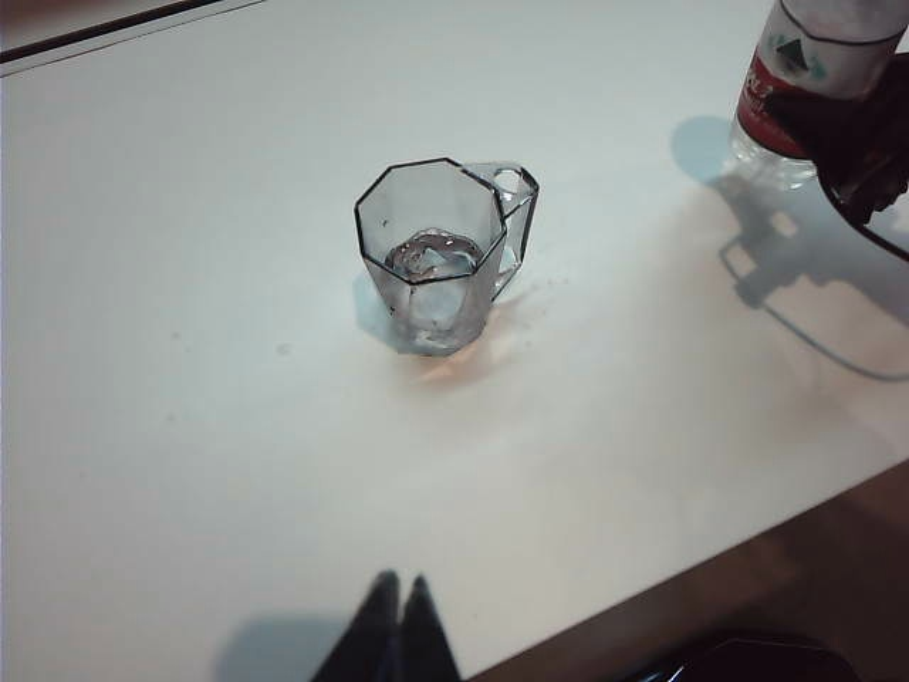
Under 30 cm from my fingertips to the bottle? Return a boolean.
=> false
